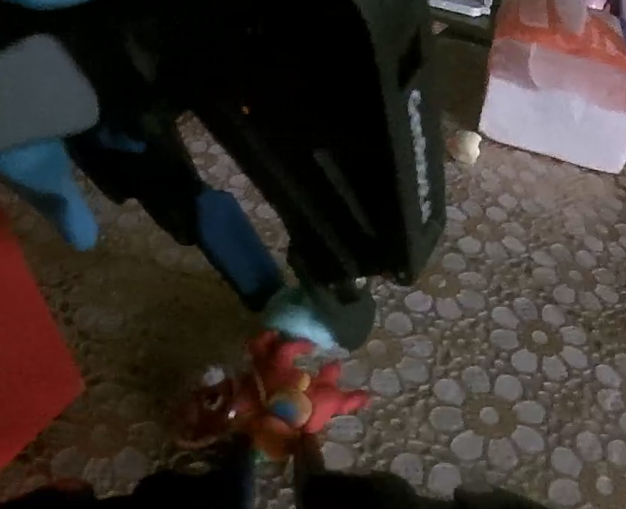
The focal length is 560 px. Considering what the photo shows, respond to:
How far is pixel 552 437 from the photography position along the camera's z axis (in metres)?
0.174

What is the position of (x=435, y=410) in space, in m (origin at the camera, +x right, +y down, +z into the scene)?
(0.042, 0.052, 0.183)

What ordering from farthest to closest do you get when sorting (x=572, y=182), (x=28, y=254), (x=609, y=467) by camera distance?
1. (x=572, y=182)
2. (x=28, y=254)
3. (x=609, y=467)

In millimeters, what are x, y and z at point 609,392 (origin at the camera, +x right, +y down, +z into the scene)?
(113, 49, 188)

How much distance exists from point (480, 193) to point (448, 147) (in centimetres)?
4.0

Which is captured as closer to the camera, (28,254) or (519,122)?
(28,254)

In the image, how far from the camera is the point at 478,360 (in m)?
0.199

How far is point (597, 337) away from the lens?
20.7 cm

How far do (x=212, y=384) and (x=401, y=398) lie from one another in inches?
2.52

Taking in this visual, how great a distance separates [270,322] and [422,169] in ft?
0.290

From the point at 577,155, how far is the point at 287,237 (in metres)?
0.178

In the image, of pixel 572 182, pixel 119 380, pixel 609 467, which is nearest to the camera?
pixel 609 467

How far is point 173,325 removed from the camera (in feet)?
0.688

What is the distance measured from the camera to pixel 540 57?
0.274m

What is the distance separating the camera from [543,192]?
0.281 meters

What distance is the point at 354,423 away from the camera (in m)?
0.179

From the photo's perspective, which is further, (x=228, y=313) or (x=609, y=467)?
(x=228, y=313)

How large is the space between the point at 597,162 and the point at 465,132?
81mm

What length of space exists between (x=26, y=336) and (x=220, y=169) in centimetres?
16.2

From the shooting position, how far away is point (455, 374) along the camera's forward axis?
0.637 ft

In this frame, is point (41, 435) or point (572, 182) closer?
point (41, 435)

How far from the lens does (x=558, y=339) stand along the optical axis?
207 mm

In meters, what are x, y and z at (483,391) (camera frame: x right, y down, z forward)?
(0.061, 0.047, 0.189)
